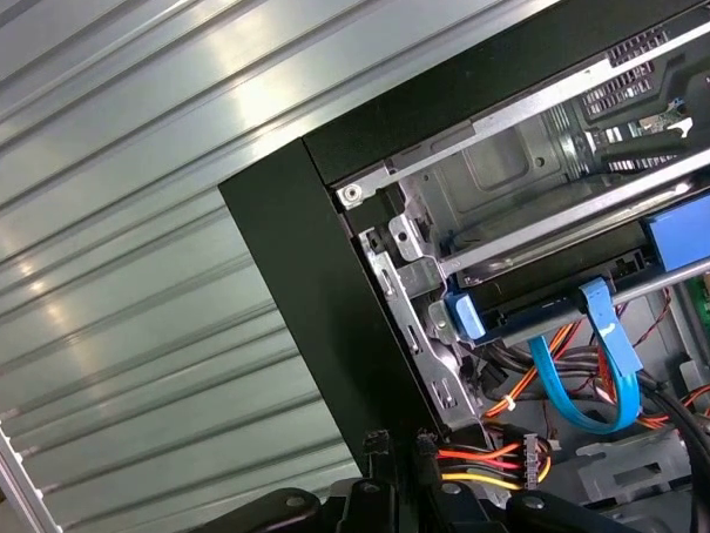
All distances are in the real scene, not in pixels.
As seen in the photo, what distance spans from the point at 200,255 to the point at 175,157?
0.248 feet

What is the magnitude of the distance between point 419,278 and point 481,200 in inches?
6.21

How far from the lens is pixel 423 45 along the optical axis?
31.0cm

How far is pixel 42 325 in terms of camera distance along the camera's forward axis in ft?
1.306

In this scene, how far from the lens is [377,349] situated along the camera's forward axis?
0.549 feet

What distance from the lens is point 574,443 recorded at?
336mm

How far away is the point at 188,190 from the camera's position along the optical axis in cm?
35.6

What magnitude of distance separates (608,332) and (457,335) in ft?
0.173

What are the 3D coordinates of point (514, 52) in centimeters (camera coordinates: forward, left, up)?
(14.1, -4.9, 6.6)

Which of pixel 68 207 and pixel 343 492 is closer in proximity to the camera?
pixel 343 492

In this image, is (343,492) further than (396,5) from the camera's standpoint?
No

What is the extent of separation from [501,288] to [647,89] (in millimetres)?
117

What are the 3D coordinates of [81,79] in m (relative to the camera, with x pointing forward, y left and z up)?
(0.353, 0.207, 0.142)

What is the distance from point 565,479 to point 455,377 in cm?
19.7

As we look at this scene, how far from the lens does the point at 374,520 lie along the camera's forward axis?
0.314 ft

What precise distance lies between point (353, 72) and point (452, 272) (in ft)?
0.662

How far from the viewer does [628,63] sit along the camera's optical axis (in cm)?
14.3

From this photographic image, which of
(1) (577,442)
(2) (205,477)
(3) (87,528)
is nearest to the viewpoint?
(1) (577,442)

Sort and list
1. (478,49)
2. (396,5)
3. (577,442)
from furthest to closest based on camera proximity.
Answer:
(577,442), (396,5), (478,49)

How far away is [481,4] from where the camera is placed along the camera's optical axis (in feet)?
0.984

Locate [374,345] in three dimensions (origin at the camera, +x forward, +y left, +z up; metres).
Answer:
(0.167, -0.007, -0.029)

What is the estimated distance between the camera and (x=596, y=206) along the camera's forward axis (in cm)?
16.4

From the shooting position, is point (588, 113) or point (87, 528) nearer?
point (588, 113)
